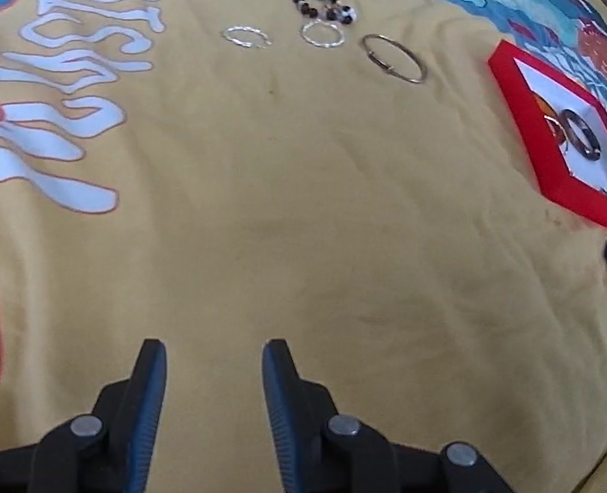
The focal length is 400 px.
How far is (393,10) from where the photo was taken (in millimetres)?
397

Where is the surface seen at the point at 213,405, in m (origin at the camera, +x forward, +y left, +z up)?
(0.152, 0.035, -0.066)

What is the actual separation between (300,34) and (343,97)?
8.6 cm

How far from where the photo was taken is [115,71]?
0.741 ft

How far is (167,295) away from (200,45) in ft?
0.672

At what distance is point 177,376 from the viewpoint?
0.152 metres

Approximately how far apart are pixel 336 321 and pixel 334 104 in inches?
6.41

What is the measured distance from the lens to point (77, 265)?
15.7cm

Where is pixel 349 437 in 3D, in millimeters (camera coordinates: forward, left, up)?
(76, -11, -39)

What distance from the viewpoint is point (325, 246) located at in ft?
0.685

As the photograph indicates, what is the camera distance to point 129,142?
0.653 ft

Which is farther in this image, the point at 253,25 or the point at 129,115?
the point at 253,25

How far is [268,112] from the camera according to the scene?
249 millimetres

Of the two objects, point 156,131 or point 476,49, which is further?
point 476,49

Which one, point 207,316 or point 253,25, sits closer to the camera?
point 207,316

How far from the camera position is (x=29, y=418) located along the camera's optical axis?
0.123 meters

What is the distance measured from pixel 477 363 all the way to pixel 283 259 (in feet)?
0.417

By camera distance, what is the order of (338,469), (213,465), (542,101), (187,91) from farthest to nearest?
(542,101), (187,91), (213,465), (338,469)

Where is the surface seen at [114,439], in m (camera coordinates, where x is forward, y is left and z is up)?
(0.068, 0.037, -0.040)

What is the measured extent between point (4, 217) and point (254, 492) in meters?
0.171

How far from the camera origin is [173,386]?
0.492 ft

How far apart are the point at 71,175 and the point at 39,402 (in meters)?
0.115

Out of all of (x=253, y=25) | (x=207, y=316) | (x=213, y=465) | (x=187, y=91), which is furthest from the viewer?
(x=253, y=25)
